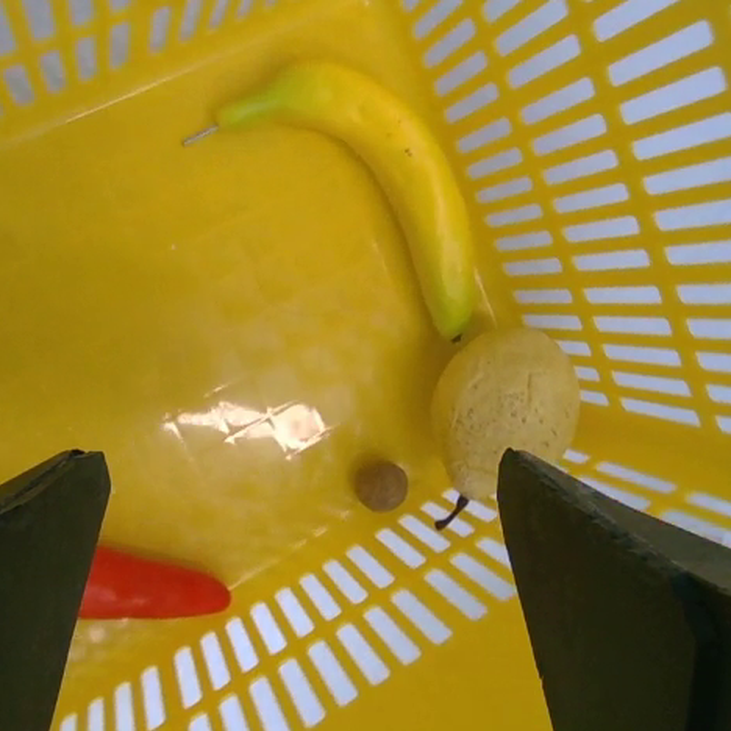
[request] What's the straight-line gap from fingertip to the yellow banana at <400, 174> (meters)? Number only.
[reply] 0.214
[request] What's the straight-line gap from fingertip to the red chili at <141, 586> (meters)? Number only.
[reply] 0.196
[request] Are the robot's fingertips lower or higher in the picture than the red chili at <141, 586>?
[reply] higher
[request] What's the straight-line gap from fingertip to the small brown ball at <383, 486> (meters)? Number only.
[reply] 0.204
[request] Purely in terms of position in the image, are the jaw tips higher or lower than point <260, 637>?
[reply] higher
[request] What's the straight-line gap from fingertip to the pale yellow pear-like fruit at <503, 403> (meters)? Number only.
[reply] 0.184
